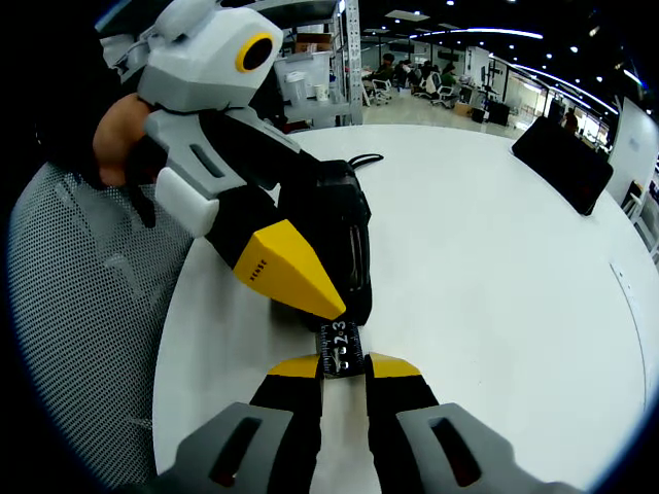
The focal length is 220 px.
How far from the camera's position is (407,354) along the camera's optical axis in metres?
0.123

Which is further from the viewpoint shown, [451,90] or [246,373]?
[451,90]

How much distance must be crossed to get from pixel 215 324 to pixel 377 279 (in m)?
0.130

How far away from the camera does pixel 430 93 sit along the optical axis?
347.1 centimetres

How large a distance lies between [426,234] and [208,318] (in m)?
0.202

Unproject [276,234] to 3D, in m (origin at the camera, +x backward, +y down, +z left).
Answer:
(-0.082, -0.007, 0.024)

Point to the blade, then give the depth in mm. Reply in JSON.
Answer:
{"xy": [340, 349], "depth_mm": 113}

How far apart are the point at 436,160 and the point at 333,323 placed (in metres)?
0.292

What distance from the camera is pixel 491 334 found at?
0.121m

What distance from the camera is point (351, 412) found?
0.102 metres

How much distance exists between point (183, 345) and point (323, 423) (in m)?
0.121

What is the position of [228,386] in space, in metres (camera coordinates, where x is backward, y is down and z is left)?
(-0.112, 0.089, 0.073)

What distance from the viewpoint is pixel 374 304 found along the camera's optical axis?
14.9 centimetres

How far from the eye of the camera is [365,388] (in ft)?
0.364

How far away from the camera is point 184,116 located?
0.078m

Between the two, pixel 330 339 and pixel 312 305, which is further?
pixel 330 339

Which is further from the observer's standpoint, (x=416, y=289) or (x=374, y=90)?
(x=374, y=90)

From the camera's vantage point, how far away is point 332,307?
0.302 ft
